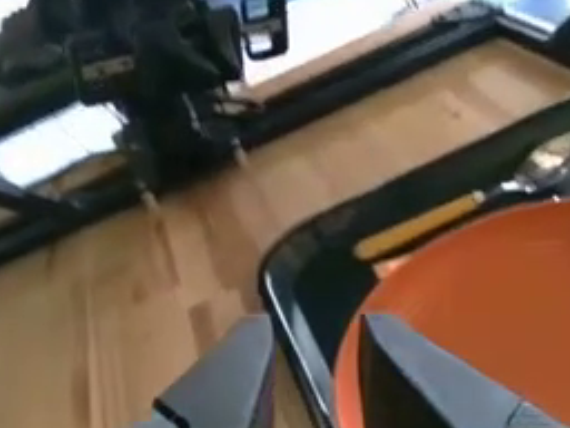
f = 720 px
(1) As seen in the photo, which lies farther from the camera: pixel <355, 253> or pixel <85, 195>?
Solution: pixel <85, 195>
(2) Which object has the greater depth, pixel <134, 411> or pixel <225, 128>?
Solution: pixel <225, 128>
(3) Q: distance between pixel <355, 253> and pixel <535, 47>?
Solution: 33.4 centimeters
(4) From this vantage point, how far off is pixel <252, 161>?
Solution: 76.2 centimeters
